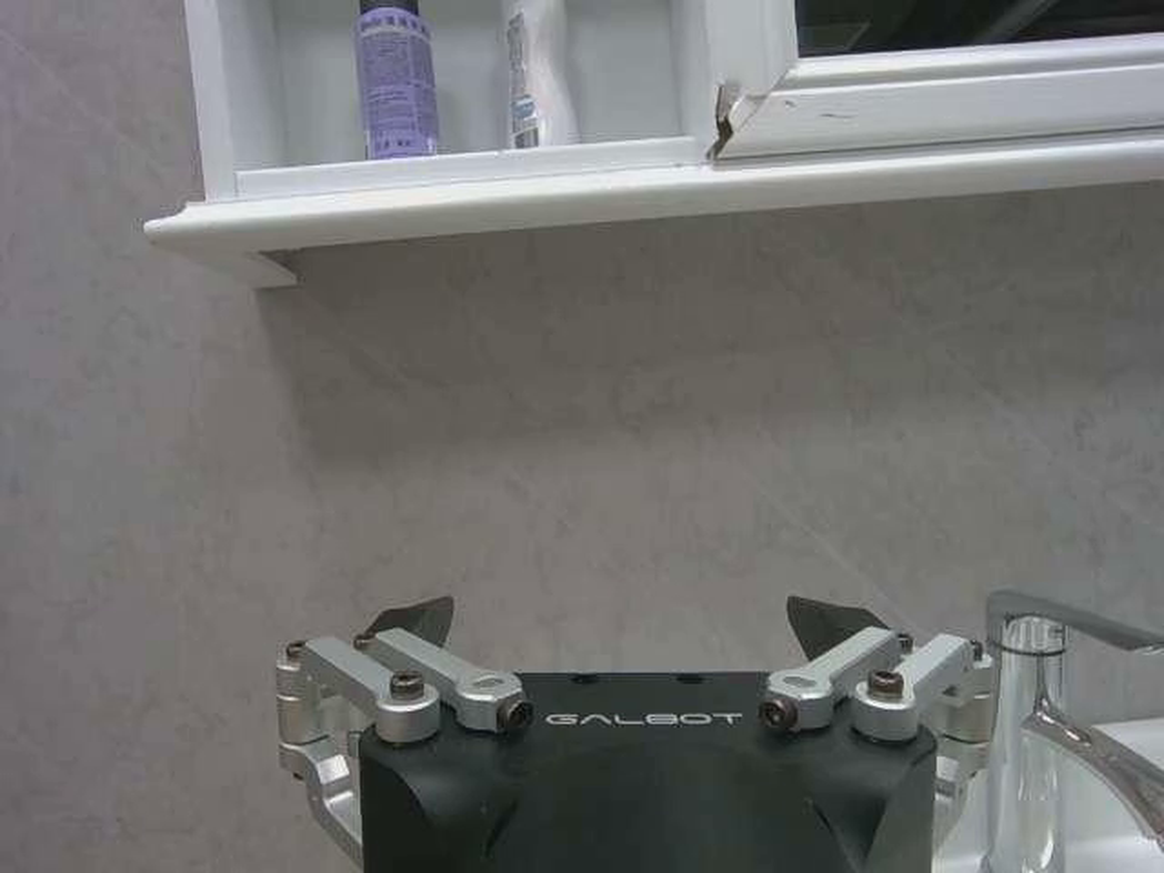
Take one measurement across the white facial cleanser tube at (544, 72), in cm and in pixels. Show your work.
Physical size ~ 3.4 cm
Edges: (509, 74), (564, 72)
Size in pixels = sqrt((564 - 509)**2 + (74 - 72)**2) = 55 px
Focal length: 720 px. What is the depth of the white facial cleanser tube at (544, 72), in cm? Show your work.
Distance from the camera = focal length * physical size / size in pixels = 720 * 3.4 / 55 = 44.5 cm
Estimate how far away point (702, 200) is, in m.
0.388
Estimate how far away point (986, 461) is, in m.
0.515
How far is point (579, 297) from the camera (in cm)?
49.8
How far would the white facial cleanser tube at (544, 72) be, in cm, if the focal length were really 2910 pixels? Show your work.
Distance from the camera = focal length * physical size / size in pixels = 2910 * 3.4 / 55 = 179.9 cm
